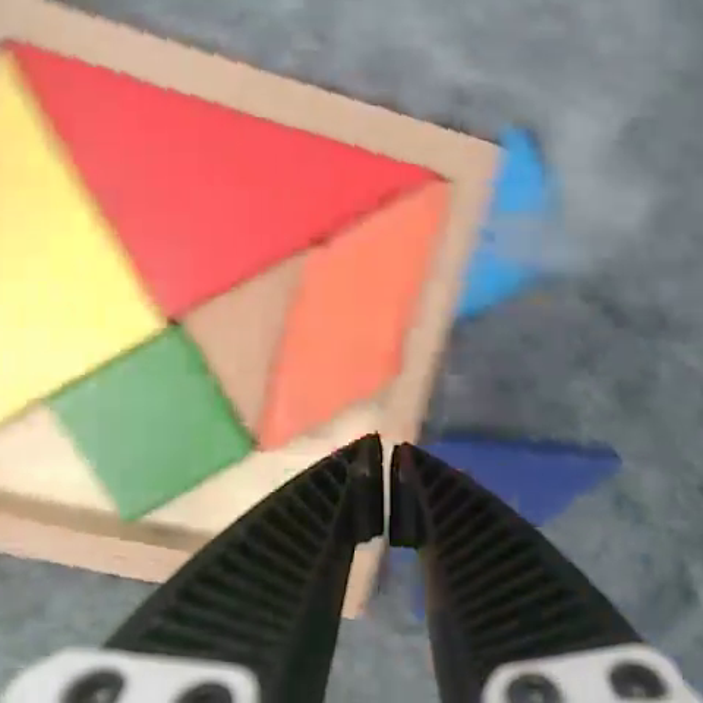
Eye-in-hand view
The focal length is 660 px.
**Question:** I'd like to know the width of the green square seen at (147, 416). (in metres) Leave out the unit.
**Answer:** 0.036

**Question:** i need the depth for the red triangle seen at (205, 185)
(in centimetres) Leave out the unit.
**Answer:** 15.0

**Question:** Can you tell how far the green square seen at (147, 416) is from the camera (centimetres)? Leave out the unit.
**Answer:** 15.4

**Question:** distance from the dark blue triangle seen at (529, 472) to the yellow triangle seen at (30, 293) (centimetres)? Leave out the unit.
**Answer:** 12.5

